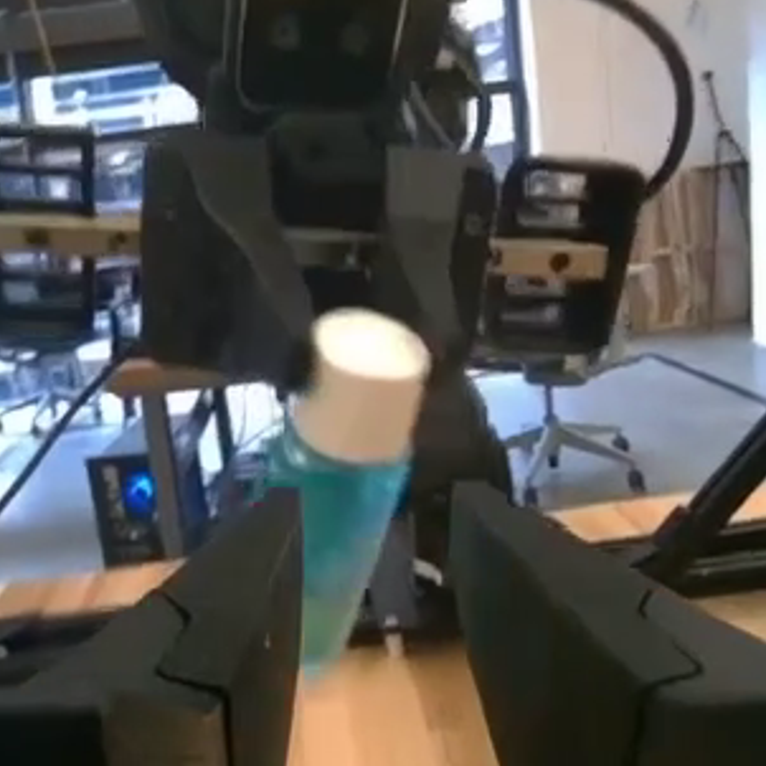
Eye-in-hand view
Edge to edge, the white cap at (358, 407) spans 2 centimeters.
Based on the photo, the length of the white cap at (358, 407) is estimated at 3 centimeters.
From the viewpoint of this photo, the white cap at (358, 407) is 15 centimeters away.
